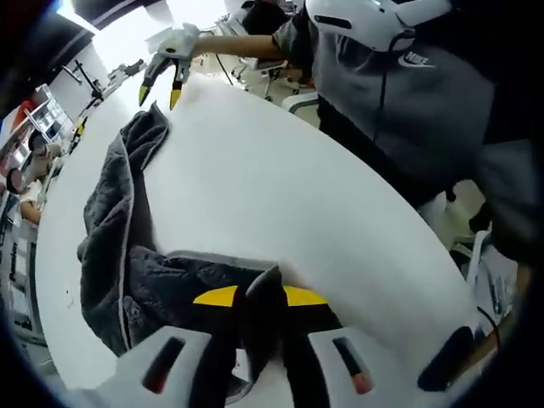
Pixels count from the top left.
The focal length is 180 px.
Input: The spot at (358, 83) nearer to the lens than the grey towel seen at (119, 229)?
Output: no
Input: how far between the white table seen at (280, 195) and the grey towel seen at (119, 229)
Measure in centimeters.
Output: 19.0 centimeters or so.
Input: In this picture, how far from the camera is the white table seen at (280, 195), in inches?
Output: Depth: 7.6 inches.
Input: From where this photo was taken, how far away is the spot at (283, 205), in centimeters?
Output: 18.7 centimeters, roughly.
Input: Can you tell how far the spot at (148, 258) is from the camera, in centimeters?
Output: It's roughly 13.9 centimeters from the lens.
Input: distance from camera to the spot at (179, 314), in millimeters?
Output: I'd say 106 millimeters.
